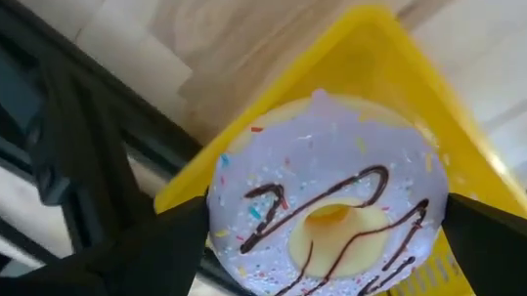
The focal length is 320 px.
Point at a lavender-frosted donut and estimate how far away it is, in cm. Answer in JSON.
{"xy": [331, 157], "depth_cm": 8.6}
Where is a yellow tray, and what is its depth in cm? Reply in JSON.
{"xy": [364, 62], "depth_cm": 14.6}
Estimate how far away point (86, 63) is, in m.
0.15
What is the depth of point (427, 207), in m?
0.10
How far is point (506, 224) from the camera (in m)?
0.08
